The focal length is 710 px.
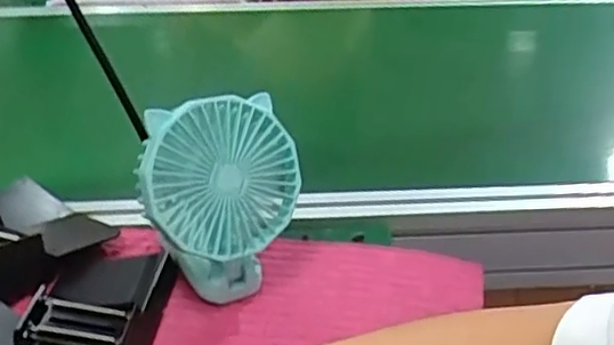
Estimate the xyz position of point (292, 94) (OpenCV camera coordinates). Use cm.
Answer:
(-2.5, -14.0, 128.0)

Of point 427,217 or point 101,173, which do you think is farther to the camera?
point 101,173

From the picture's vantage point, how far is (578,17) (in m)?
1.096

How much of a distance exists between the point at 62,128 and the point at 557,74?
0.887 metres

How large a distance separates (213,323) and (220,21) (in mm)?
760

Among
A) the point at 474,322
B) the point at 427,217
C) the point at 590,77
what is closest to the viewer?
the point at 474,322

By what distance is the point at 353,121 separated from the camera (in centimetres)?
135.6

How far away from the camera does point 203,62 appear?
1.226 meters

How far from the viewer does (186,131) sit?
43.0 centimetres

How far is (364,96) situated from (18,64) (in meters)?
0.587

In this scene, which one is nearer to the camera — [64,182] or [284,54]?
[284,54]

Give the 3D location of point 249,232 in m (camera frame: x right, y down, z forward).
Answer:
(-0.036, 0.038, 0.455)

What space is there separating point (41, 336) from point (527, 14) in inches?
35.90

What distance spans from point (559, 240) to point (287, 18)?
674 millimetres

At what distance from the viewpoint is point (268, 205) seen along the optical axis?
45.8cm

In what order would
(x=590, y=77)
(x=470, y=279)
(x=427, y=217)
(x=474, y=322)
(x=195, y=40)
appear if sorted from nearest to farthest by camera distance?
(x=474, y=322) → (x=470, y=279) → (x=427, y=217) → (x=195, y=40) → (x=590, y=77)

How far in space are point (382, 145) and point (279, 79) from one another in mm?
293

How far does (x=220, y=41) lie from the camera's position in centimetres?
116.9

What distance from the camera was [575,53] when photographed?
1205mm

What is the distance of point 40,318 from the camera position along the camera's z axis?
41.8 centimetres

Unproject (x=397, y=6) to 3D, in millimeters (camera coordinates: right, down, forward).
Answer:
(141, -259, 1100)

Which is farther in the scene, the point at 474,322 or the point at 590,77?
the point at 590,77

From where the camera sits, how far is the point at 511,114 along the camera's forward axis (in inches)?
55.09
